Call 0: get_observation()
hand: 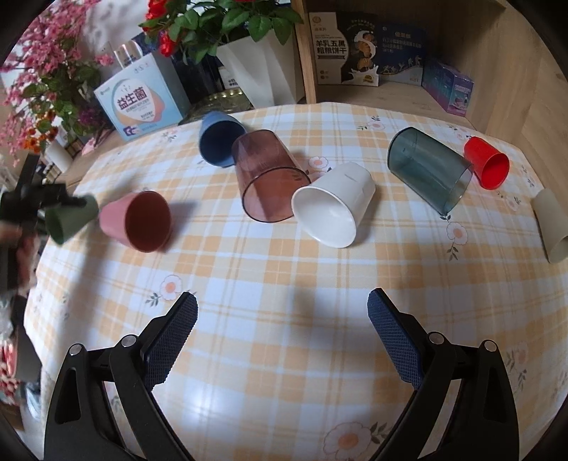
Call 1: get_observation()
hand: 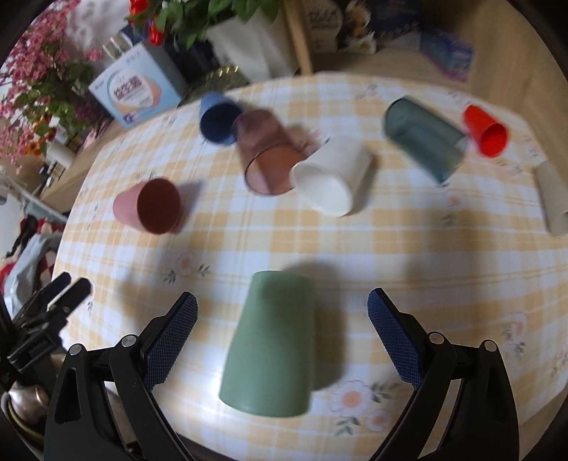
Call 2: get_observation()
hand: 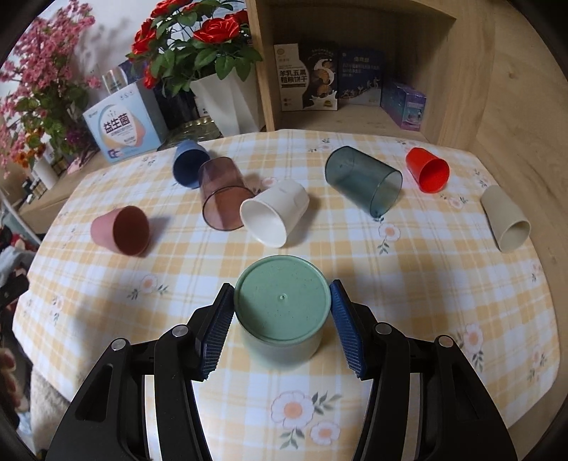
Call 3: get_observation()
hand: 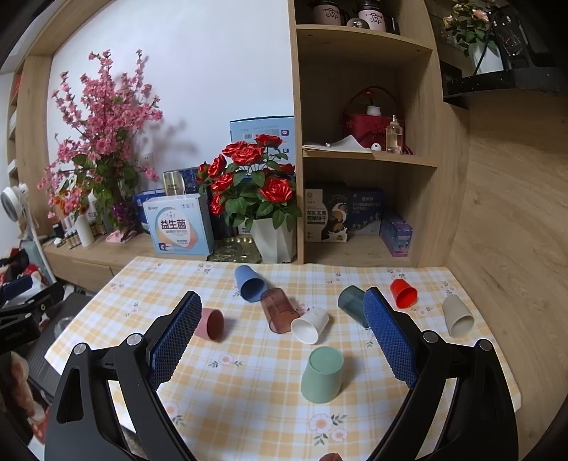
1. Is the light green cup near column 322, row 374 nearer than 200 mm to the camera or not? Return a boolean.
false
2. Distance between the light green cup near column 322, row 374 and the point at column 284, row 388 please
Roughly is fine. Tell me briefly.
Around 119 mm.
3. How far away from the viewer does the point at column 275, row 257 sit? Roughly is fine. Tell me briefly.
It's roughly 730 mm from the lens.
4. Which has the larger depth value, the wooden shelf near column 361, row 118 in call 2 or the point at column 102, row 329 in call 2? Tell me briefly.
The wooden shelf near column 361, row 118 in call 2, I'd say.
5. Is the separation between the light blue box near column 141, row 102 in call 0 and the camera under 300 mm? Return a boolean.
false
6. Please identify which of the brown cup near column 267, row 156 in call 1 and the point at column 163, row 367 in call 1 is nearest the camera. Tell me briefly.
The point at column 163, row 367 in call 1 is closest.
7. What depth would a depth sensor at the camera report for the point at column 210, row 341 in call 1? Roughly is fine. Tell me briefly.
Somewhere near 201 mm.
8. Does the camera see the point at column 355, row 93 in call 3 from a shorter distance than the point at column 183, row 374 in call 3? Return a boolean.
false
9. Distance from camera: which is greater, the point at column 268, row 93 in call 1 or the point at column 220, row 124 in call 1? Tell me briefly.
It would be the point at column 268, row 93 in call 1.
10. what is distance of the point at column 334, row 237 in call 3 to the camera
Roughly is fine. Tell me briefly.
It's 874 mm away.
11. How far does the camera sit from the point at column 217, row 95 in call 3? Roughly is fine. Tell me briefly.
Roughly 817 mm from the viewpoint.
